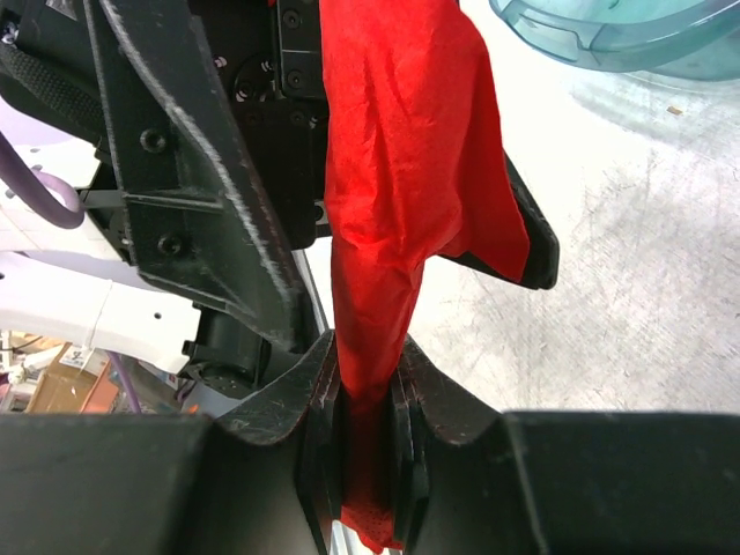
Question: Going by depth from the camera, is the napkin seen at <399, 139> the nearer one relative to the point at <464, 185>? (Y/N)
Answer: Y

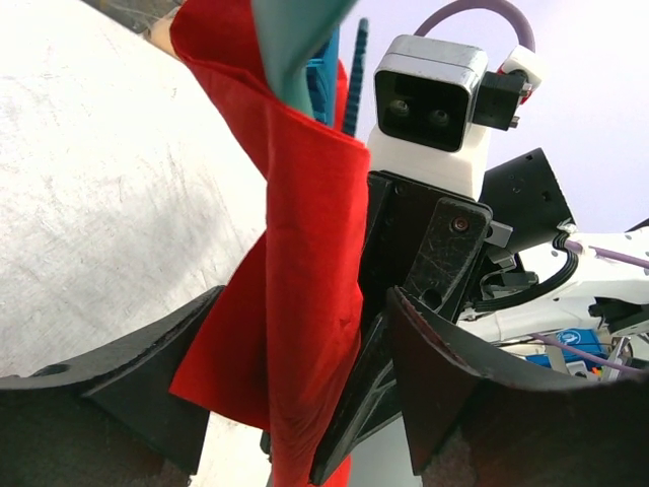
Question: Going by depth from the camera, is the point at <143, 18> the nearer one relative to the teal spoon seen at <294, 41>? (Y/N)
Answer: N

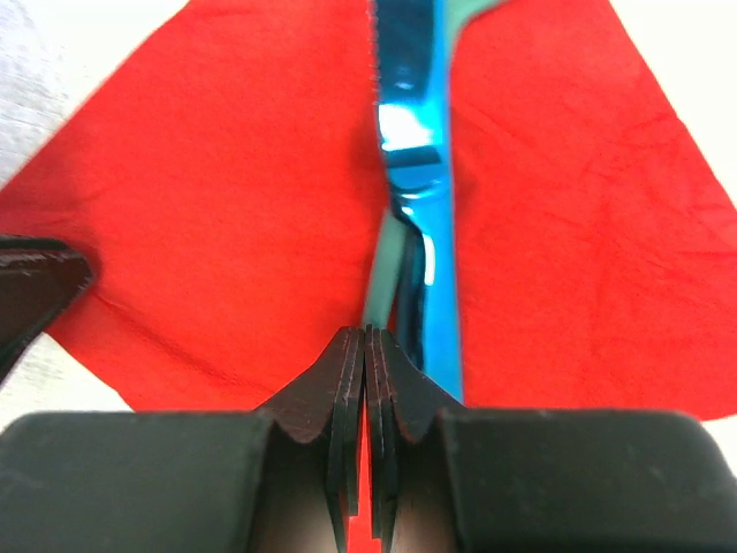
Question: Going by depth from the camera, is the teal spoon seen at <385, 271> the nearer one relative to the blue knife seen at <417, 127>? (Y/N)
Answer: N

